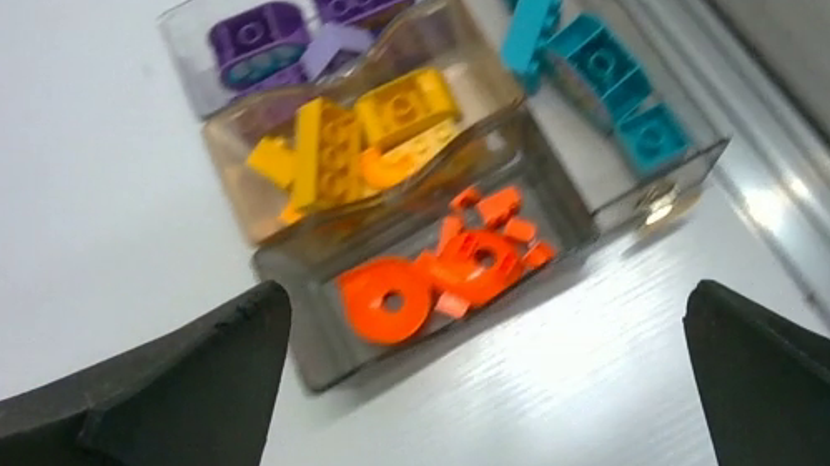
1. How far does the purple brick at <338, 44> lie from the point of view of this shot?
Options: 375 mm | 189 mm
375 mm
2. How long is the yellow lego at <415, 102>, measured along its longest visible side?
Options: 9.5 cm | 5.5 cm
5.5 cm
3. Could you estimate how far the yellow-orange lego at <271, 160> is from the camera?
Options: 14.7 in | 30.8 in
14.7 in
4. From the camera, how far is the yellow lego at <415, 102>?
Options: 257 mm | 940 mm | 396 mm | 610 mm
396 mm
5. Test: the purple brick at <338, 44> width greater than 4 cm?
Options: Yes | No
No
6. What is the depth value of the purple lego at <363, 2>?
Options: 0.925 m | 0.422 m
0.422 m
